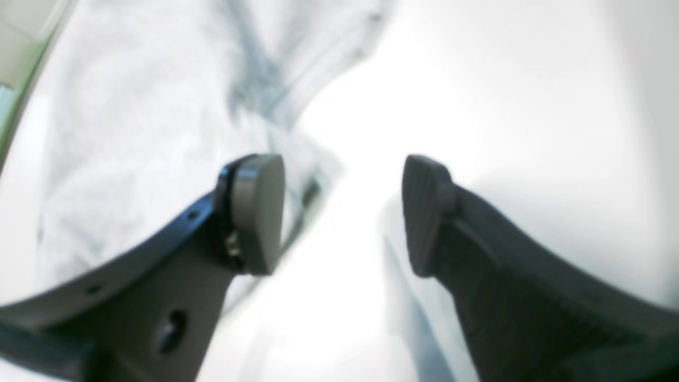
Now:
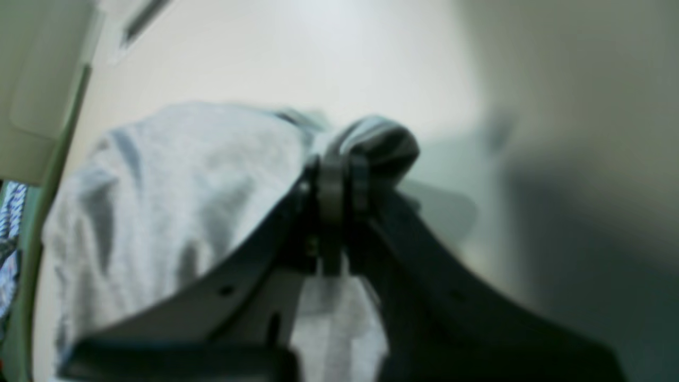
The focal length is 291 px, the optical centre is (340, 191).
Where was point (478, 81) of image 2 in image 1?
[607, 22]
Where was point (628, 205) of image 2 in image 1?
out of view
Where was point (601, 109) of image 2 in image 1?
out of view
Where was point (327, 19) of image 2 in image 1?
out of view
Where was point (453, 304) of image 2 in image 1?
on the gripper
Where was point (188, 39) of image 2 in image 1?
out of view
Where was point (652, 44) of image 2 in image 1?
out of view
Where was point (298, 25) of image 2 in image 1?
out of view
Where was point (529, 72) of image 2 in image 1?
[661, 21]
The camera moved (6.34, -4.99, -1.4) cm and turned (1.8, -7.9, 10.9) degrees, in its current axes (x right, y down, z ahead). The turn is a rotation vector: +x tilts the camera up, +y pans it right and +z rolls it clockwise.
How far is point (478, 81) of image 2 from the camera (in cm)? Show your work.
In image 1: (607, 22)
Lens distortion: small
With the camera's turn undone = (607, 22) rotated by (-1.8, 7.9, -10.9) degrees = (641, -46)
Shift in x = 641 - 478 = 163 px
Pixels from centre = 641 - 340 = 301 px
Depth = (focal length · move right - pixels from centre · move ahead) / shift = (291 · 6.34 - 301 · (-1.4)) / 163 = (1844.94 - (-421.4)) / 163 = 2266.34 / 163 = 13.9 cm
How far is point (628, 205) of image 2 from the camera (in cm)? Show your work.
In image 1: out of view, so can't triangulate
Estimated depth ≈ 10.0 cm
